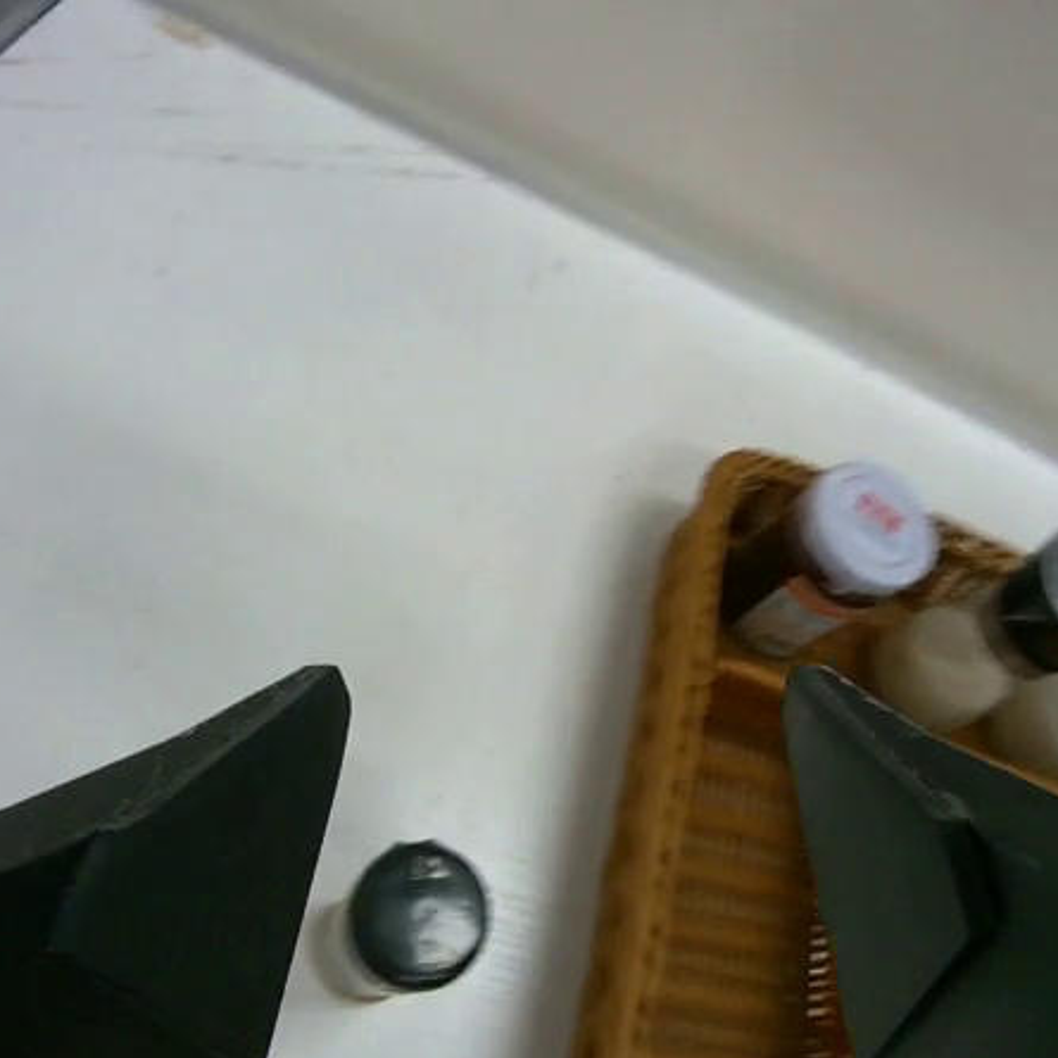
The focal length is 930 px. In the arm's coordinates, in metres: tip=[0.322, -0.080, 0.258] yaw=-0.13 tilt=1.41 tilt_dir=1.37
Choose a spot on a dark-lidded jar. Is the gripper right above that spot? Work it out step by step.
Dark-lidded jar: at (414, 914)
Spot straight below the gripper: (380, 870)
Offset right in the image ≈ 0.010 m
Offset up in the image ≈ -0.011 m
Image right, in the arm's axes = (cos(yaw), sin(yaw)) = (cos(-0.13), sin(-0.13)) = (0.992, -0.130)
Image up, in the arm's axes = (-sin(yaw), cos(yaw)) = (0.130, 0.992)
Move = offset right * image right + offset up * image up = 0.010 * (0.992, -0.130) + (-0.011) * (0.130, 0.992) = (0.008, -0.012) m
Target = tip + move = (0.322, -0.080) + (0.008, -0.012) = (0.330, -0.092) m
Distance to move = sqrt(0.008^2 + (-0.012)^2) = 0.014 m
Lined up (within 0.02 m)? 0.014 < 0.02, so yes
